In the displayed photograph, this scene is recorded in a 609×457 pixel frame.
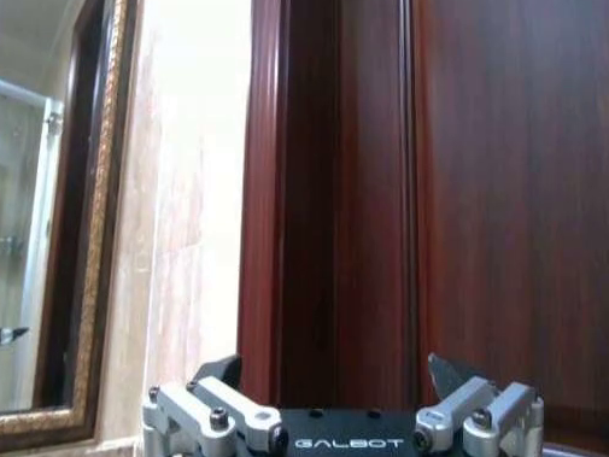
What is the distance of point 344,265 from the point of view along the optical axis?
53.2 cm

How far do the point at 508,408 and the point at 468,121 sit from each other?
1.135ft

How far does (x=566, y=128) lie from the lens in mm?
356

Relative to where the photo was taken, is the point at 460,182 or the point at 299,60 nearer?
the point at 460,182

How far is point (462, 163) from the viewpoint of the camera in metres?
0.43

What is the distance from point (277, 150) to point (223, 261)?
0.19 m

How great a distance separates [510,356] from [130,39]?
829 millimetres

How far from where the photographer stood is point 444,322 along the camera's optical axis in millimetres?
422

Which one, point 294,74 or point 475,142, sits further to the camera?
point 294,74

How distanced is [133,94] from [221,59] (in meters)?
0.24

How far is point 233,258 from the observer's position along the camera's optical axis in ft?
2.01

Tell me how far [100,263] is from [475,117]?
2.268 feet

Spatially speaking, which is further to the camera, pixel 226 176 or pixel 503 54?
pixel 226 176

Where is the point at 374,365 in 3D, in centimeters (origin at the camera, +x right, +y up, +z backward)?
(8.7, -12.6, -47.8)

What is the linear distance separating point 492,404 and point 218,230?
56.5 centimetres

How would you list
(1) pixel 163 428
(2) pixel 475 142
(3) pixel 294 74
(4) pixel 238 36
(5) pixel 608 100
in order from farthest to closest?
1. (4) pixel 238 36
2. (3) pixel 294 74
3. (2) pixel 475 142
4. (5) pixel 608 100
5. (1) pixel 163 428

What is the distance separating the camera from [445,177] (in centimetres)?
44.3

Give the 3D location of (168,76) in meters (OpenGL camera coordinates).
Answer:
(-0.310, 0.262, -0.914)

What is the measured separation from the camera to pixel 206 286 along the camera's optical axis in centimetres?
66.3

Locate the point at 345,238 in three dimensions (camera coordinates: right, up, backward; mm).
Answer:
(58, -9, -539)

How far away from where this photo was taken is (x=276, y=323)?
489mm

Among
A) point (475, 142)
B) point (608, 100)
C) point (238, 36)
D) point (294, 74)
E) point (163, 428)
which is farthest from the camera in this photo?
point (238, 36)

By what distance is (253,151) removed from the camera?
0.54m
